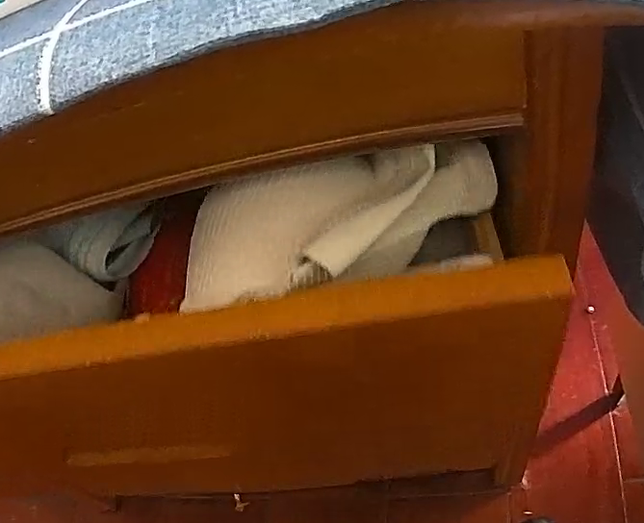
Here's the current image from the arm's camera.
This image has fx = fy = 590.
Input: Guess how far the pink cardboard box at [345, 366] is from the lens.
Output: not in view
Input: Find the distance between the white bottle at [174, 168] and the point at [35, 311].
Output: not in this picture
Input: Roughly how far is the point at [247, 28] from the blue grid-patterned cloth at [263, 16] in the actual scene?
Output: approx. 0.4 cm
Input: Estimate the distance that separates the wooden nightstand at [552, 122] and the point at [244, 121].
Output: approx. 10.7 cm
